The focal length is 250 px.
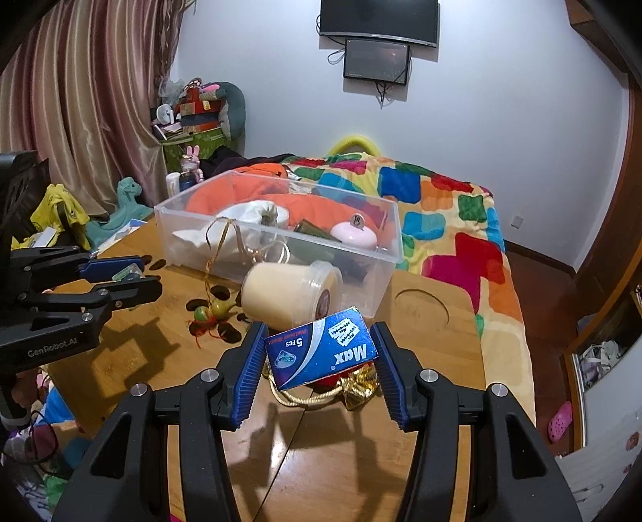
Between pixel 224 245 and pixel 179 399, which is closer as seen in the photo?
pixel 179 399

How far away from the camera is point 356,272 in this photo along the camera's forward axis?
20.9 cm

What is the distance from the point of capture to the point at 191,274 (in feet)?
0.85

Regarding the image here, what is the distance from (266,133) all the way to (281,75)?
47.9cm

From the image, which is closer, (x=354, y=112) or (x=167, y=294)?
(x=167, y=294)

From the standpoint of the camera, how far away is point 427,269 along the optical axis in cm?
51.7

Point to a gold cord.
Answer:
[295, 401]

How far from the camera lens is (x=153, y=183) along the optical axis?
155.2cm

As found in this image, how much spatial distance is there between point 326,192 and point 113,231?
168.7cm

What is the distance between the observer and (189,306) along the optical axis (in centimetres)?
22.1

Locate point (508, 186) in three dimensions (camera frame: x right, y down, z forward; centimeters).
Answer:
(134.3, -56.2, 127.6)

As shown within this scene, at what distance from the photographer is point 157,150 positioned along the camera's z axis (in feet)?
4.72

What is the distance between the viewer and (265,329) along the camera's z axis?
11.1 centimetres

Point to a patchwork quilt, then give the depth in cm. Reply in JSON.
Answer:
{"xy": [441, 209], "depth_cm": 64.8}

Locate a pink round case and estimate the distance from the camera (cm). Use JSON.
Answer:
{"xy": [354, 235], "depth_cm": 28.6}

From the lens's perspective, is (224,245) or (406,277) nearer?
(224,245)

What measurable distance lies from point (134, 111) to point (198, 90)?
519 mm

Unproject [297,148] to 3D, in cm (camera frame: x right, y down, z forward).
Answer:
(-13.7, -86.8, 168.1)

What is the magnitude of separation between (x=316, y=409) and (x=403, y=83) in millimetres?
1613

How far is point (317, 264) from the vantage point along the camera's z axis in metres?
0.19

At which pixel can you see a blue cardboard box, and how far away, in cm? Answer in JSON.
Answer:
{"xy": [321, 348], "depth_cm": 10.5}
